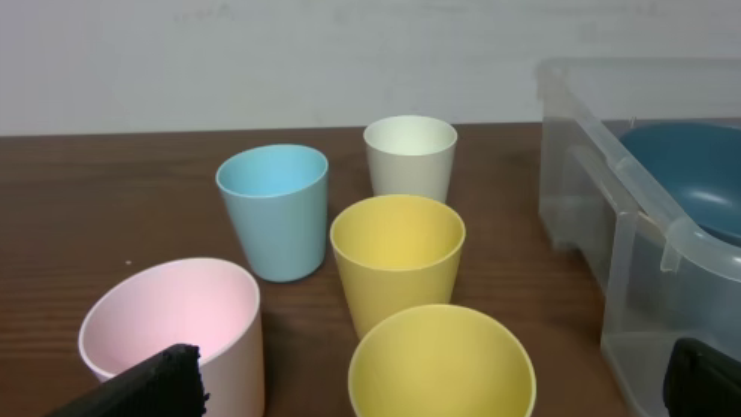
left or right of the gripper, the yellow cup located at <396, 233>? Left
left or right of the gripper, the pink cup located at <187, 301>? Left
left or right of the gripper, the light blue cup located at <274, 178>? Left
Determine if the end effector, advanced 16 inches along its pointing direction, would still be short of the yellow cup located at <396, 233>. No
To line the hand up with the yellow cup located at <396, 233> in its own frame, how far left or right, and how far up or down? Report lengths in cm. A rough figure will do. 2 centimetres left; 9 centimetres down
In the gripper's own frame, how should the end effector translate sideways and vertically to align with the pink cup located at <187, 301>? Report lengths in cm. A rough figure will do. 13 centimetres left; 9 centimetres down
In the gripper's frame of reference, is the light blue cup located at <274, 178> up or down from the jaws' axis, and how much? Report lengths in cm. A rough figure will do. 8 centimetres down
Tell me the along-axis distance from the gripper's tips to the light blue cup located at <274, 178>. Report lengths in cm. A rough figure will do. 26 centimetres
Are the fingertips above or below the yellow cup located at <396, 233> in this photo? Below
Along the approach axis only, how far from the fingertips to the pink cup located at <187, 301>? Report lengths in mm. 136 millimetres
